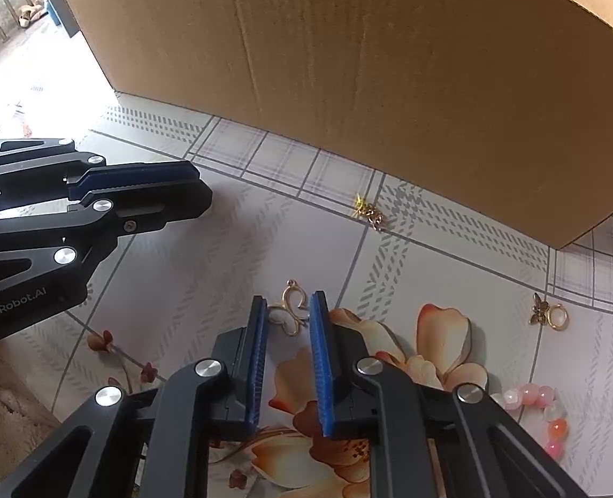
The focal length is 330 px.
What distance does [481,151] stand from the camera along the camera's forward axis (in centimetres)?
11.2

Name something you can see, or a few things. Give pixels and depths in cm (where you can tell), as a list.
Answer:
- pink bead bracelet [544, 403]
- box wall [370, 33]: 8.6 cm
- flowered tablecloth [423, 247]: 14.3 cm
- gold leaf charm [367, 209]: 14.9 cm
- ring [549, 314]
- gold butterfly pendant [290, 308]: 13.3 cm

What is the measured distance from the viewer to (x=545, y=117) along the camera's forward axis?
0.082 metres

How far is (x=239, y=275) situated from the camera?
138 millimetres

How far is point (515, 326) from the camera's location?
128 mm

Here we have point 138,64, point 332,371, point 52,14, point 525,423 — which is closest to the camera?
point 332,371

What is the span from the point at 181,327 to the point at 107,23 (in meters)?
0.159

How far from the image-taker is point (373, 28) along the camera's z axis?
0.084m

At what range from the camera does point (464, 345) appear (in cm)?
12.6

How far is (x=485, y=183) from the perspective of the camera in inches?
5.00

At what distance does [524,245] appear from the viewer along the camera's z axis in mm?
142

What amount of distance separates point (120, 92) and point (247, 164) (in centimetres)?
12.1

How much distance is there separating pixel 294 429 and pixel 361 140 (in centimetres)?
12.5

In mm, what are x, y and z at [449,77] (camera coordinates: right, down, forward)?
(47, -55, 89)

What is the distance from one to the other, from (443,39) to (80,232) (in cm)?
13.1

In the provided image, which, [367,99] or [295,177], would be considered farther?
[295,177]

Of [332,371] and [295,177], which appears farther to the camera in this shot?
[295,177]

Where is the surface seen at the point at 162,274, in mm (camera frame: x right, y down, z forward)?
(-64, 12, 138)
